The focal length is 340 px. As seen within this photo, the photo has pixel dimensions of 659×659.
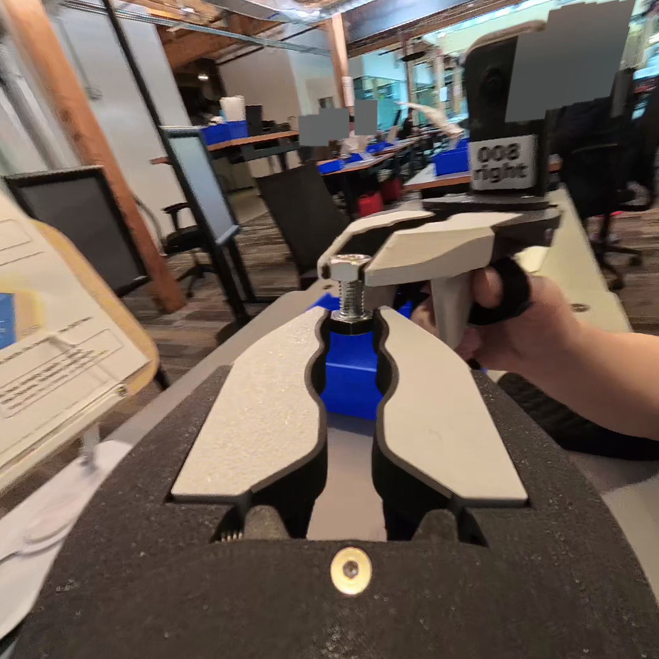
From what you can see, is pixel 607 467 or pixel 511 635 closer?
pixel 511 635

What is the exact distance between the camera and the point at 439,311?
14.1 cm

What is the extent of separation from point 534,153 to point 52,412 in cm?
47.9

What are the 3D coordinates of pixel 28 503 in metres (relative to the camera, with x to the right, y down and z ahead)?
(-0.394, 0.230, 0.482)

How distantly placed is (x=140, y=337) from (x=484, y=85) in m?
0.46

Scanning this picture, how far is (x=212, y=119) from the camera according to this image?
2.26 meters

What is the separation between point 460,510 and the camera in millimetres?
60

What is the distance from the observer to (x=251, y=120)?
2.64 m

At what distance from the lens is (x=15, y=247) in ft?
1.29

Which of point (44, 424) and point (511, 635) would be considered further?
point (44, 424)

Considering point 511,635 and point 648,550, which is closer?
point 511,635

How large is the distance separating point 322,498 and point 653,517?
1.047 feet

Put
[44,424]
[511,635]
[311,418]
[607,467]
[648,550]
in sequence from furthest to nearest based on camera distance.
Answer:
1. [44,424]
2. [607,467]
3. [648,550]
4. [311,418]
5. [511,635]

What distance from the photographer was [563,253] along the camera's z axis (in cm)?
87.2

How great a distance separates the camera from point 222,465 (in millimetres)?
69

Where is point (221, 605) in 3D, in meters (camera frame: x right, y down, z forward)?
(-0.014, 0.037, 0.047)

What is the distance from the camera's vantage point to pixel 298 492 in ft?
0.23

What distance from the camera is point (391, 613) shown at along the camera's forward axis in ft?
0.15

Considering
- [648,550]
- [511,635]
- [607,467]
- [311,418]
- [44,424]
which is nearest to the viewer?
[511,635]

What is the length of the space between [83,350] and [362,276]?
1.351 feet

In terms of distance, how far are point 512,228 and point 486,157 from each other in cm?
9.8

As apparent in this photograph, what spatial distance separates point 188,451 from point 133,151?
591.5 cm

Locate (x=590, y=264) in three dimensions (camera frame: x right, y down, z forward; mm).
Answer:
(647, -162, 788)
